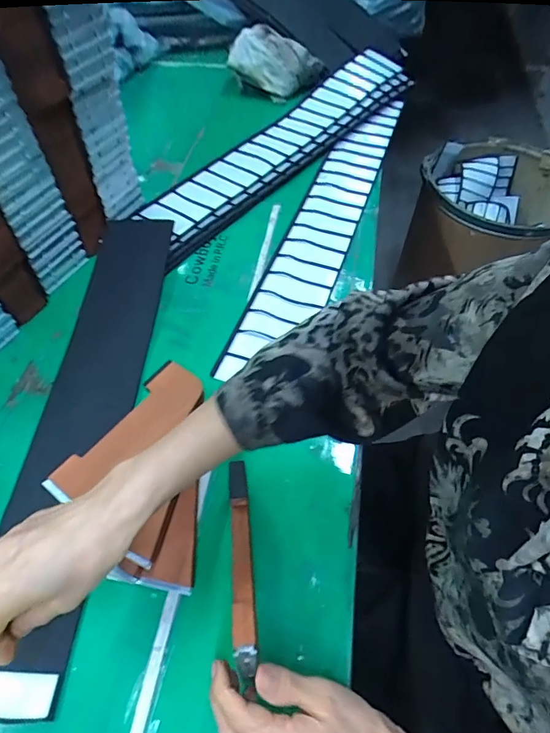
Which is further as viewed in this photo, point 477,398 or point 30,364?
point 30,364

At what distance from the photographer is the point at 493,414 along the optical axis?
10.26 inches

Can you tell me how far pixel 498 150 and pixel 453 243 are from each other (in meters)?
0.373

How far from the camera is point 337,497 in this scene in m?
0.430

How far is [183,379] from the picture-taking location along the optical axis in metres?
0.413

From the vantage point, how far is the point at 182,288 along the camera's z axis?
1.934 ft

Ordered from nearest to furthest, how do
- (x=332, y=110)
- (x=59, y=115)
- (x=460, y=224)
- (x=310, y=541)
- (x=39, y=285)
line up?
(x=310, y=541)
(x=59, y=115)
(x=39, y=285)
(x=332, y=110)
(x=460, y=224)

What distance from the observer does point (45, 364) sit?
1.675 ft

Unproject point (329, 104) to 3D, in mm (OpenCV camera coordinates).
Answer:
(105, -499, 822)

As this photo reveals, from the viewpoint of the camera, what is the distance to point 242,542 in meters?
0.358

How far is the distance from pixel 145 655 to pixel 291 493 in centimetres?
18.2

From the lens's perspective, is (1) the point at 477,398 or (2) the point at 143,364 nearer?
(1) the point at 477,398

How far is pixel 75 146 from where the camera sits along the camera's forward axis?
1.755ft

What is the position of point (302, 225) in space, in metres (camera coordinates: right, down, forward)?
(0.041, -0.214, 0.654)

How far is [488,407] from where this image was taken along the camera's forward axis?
0.261 meters

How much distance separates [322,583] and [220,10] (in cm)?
109.1

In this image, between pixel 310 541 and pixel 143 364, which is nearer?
pixel 310 541

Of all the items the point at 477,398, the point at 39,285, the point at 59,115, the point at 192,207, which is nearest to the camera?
the point at 477,398

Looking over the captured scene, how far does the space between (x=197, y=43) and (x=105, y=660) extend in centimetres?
127.6

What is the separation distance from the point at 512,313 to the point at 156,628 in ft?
1.181

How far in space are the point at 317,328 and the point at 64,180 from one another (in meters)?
0.425

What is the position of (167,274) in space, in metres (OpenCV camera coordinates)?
(-0.146, -0.126, 0.588)

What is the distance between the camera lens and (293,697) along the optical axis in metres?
0.283
